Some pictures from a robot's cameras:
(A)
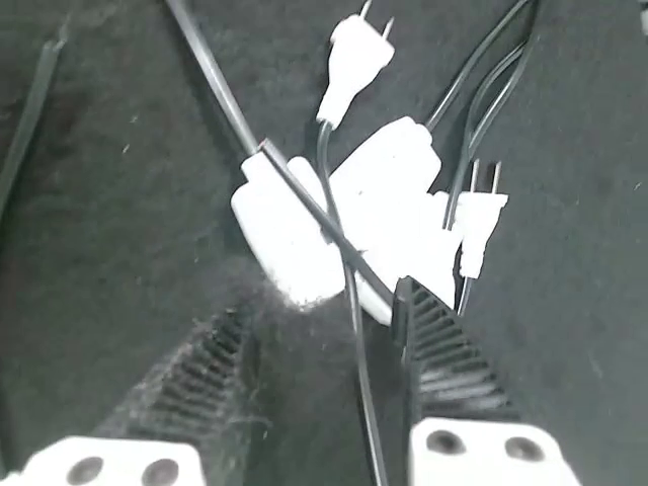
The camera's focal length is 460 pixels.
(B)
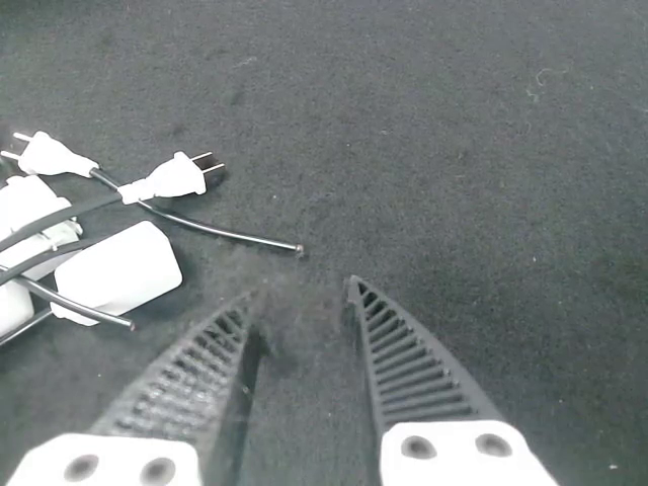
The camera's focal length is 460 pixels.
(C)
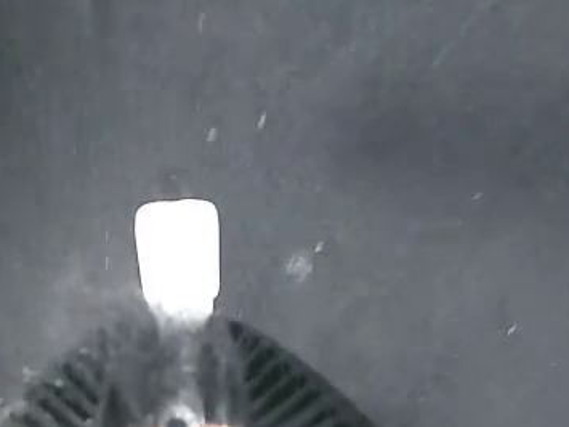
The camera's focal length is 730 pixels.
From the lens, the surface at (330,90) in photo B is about 25.9 centimeters away.
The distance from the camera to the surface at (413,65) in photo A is 20.0 centimeters.
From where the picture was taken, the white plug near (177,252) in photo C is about 12.3 centimeters away.
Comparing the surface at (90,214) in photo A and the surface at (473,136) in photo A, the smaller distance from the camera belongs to the surface at (90,214) in photo A.
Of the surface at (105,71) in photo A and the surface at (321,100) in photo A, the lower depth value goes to the surface at (105,71) in photo A.
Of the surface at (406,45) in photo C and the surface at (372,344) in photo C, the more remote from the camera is the surface at (372,344) in photo C.
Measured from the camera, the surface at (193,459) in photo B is 7.6 centimeters away.
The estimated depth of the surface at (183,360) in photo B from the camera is 10.3 centimeters.
